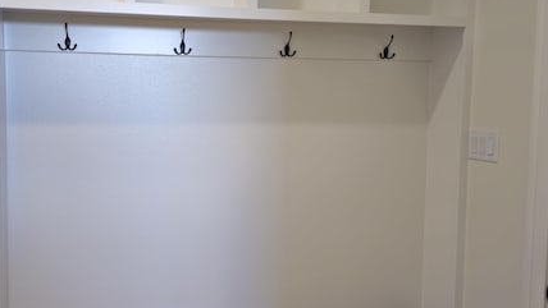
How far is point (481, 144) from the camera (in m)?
1.941
